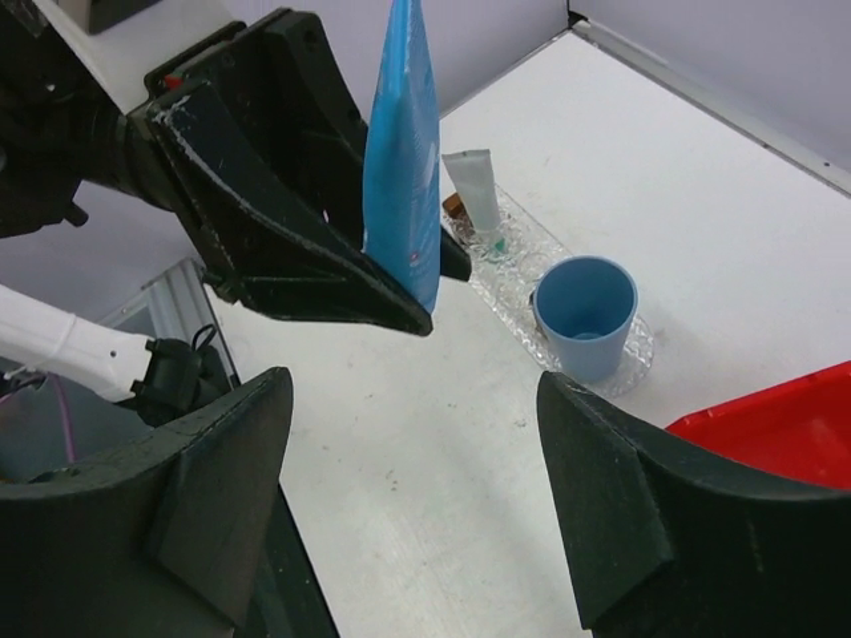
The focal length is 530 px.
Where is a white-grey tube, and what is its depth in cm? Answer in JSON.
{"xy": [468, 166], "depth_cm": 52.9}
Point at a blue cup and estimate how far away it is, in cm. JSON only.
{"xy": [587, 295], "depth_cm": 51.4}
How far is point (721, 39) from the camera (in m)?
0.64
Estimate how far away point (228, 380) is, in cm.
69.3
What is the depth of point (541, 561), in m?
0.48
